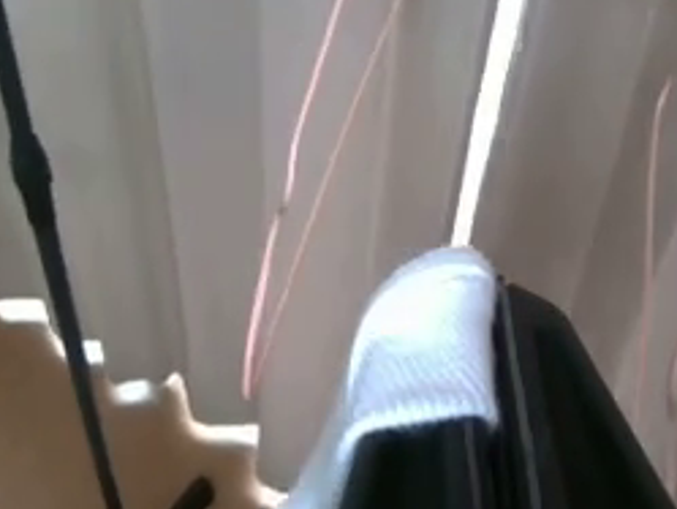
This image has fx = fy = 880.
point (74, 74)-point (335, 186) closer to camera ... point (335, 186)
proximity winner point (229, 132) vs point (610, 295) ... point (610, 295)
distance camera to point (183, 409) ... 1.672 m
